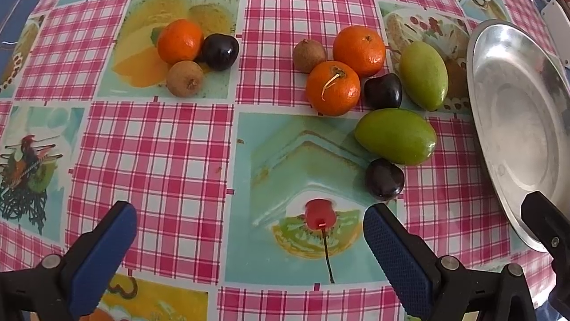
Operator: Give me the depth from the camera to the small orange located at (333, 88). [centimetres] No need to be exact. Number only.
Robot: 16
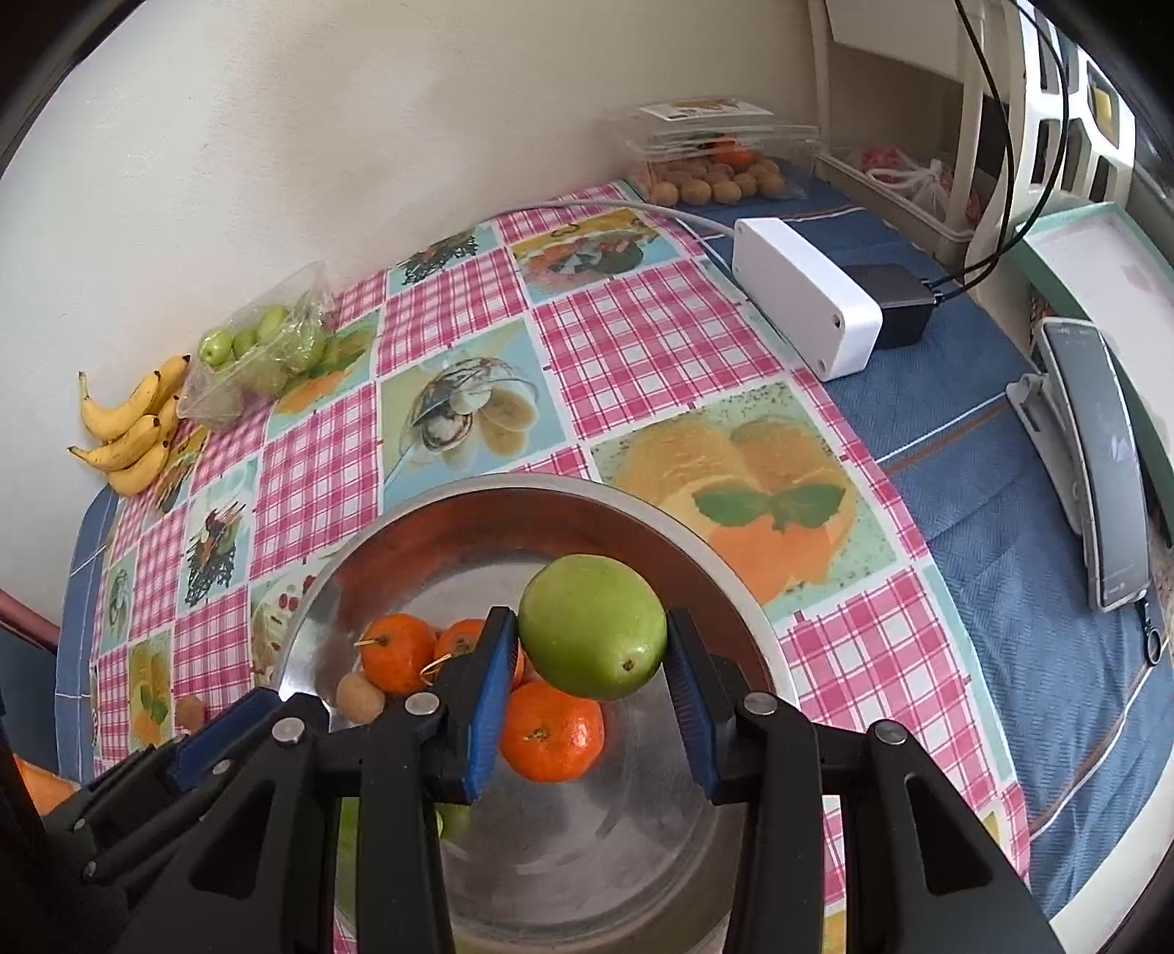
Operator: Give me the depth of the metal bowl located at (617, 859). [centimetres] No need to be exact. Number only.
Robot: 14
